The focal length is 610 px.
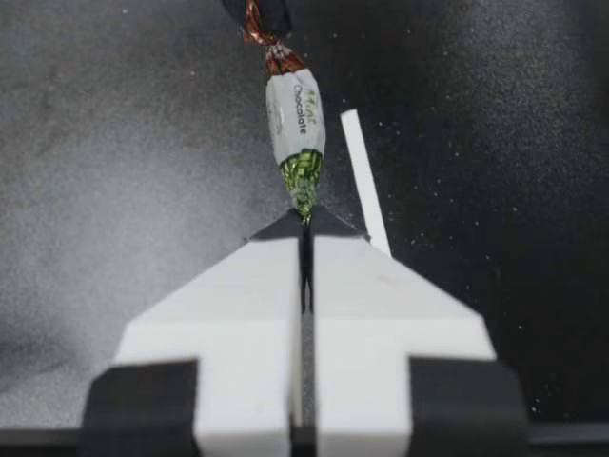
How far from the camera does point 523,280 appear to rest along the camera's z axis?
0.998ft

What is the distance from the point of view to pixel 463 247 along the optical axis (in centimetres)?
31.4

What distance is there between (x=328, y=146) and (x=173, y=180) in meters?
0.095

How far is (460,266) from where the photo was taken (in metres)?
0.313

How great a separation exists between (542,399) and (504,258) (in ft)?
0.233

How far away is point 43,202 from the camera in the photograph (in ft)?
1.251

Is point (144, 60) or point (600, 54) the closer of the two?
point (600, 54)

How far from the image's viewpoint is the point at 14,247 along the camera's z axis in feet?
1.253

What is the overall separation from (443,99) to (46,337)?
27.1cm

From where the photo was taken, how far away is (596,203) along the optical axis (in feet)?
0.988

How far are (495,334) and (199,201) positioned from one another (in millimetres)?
179

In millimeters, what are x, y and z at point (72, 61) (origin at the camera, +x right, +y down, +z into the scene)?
(-147, -113, 390)

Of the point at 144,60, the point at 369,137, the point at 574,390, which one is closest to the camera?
the point at 574,390

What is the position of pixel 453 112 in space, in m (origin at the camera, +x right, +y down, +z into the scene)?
(0.081, -0.067, 0.326)

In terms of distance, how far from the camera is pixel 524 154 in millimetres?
313

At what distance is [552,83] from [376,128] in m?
0.094

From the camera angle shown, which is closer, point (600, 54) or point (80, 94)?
point (600, 54)

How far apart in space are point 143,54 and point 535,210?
9.83 inches

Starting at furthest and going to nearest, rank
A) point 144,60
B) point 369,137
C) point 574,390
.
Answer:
point 144,60, point 369,137, point 574,390

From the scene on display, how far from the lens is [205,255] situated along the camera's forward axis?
0.350 m

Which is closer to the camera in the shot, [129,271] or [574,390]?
[574,390]

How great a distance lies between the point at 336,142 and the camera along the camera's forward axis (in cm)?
33.9

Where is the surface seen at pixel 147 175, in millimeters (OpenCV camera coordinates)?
(-93, -37, 366)
